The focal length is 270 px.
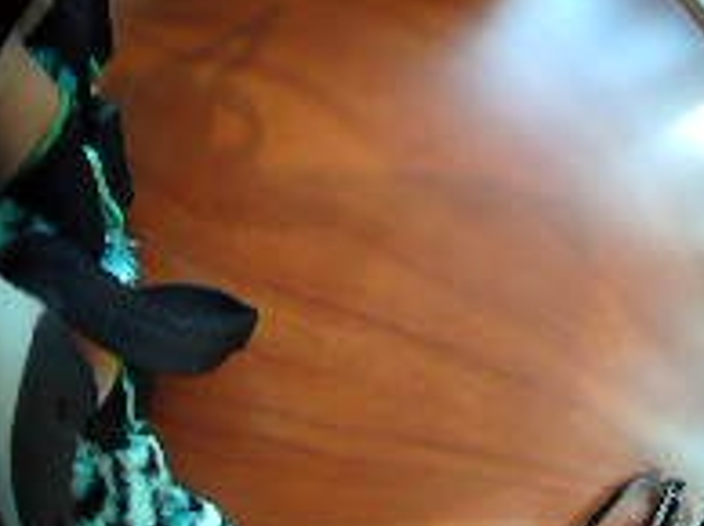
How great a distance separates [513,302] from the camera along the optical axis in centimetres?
6.3

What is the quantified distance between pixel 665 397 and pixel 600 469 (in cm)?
4.9

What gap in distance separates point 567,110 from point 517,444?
109mm

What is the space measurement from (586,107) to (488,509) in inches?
5.78

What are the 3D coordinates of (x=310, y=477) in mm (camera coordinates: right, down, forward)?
(-16, 60, 67)

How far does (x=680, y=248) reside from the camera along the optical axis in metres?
0.059

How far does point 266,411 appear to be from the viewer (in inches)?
2.60

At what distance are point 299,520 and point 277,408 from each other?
0.045m

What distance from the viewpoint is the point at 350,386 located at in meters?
0.065

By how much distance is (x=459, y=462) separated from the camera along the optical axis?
0.065 meters

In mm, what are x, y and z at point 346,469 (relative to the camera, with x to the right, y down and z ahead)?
(-5, 58, 66)

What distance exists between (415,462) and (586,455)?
0.074 meters

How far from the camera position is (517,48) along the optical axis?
0.060 metres

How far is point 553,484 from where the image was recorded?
0.065 metres

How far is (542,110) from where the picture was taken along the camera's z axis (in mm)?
61

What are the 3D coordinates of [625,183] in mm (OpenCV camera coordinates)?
(88, -31, 60)

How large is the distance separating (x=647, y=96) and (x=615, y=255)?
77mm

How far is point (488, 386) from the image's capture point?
0.064m
